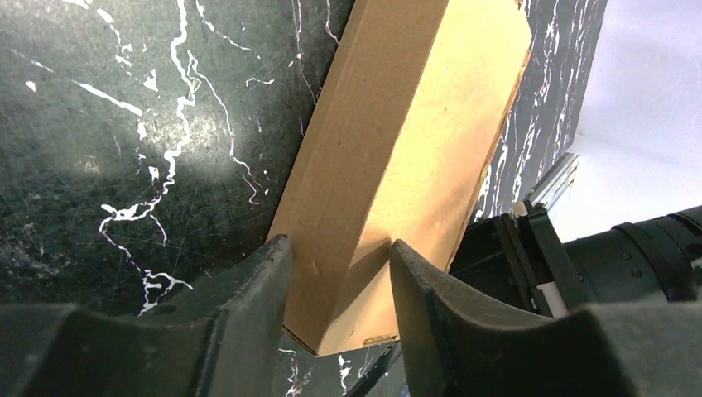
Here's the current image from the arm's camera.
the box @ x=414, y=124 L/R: Right.
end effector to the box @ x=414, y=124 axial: 1 inch.
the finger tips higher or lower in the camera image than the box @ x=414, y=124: Lower.
